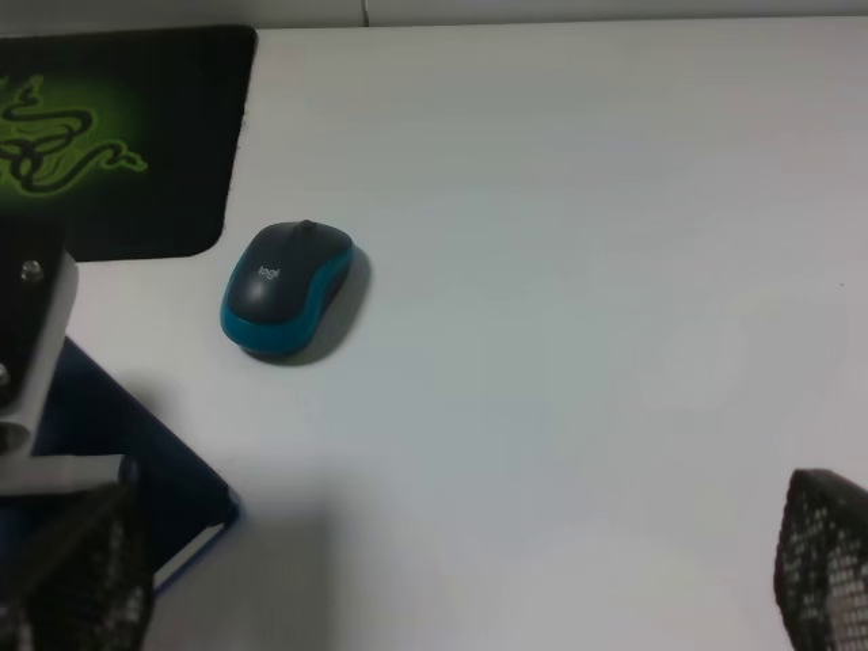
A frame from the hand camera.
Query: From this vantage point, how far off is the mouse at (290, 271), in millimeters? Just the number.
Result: 434
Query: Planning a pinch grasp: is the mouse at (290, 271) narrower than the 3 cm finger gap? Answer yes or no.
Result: No.
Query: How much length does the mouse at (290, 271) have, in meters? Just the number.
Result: 0.083
